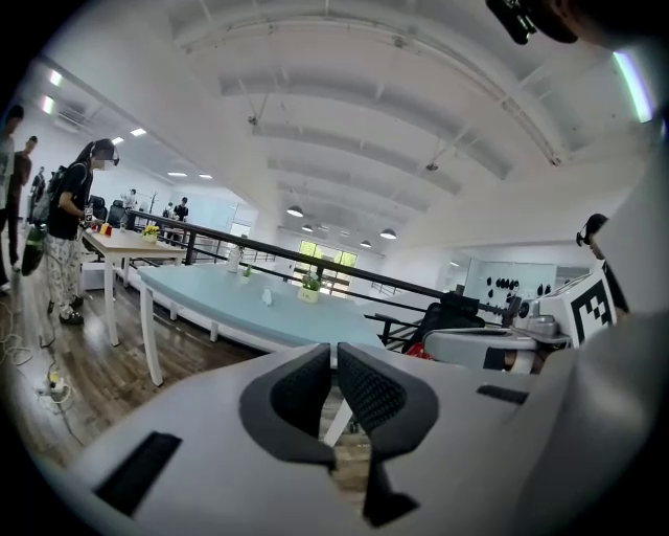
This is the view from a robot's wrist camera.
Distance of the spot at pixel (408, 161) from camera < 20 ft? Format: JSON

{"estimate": true}

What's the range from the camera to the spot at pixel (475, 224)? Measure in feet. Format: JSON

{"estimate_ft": 11.1}

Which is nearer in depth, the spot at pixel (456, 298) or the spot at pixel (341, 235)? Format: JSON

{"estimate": "spot at pixel (456, 298)"}

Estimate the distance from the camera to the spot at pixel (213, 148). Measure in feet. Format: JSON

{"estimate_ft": 7.6}

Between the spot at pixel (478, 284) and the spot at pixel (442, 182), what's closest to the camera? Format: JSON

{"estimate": "spot at pixel (442, 182)"}

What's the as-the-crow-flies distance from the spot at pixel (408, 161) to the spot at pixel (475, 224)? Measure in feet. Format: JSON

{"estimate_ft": 8.1}

